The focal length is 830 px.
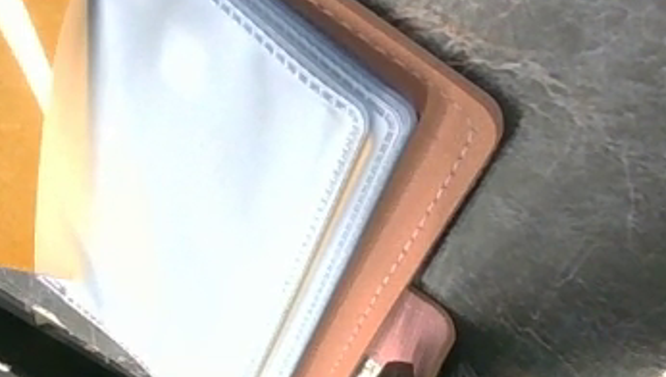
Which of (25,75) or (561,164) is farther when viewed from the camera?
(25,75)

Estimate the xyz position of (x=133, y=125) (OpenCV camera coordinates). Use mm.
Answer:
(-33, -10, 148)

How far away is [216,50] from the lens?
0.427 feet

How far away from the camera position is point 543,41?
0.107 m

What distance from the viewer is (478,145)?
0.386 ft

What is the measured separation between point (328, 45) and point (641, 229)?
0.169 ft

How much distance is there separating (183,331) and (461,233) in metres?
0.068

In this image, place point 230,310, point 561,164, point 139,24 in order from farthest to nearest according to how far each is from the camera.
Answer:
point 230,310
point 139,24
point 561,164

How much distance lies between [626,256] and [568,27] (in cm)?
3.4

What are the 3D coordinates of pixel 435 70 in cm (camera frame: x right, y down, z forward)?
(1.4, -1.6, 11.6)

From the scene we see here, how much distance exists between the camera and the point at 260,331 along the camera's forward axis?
0.156m

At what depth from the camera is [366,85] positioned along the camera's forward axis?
12.0 cm

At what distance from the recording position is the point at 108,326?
187mm

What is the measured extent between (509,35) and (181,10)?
5.0cm

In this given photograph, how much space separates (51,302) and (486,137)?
140mm

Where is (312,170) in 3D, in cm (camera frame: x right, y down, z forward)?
(-0.3, -0.3, 13.0)

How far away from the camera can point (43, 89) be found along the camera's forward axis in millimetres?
151

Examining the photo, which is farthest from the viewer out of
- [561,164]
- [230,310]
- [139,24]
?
[230,310]

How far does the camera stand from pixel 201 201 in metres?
0.148

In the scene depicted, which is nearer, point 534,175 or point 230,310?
point 534,175

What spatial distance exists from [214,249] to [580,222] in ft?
0.219

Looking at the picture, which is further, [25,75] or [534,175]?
[25,75]

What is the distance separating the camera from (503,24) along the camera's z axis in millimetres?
109
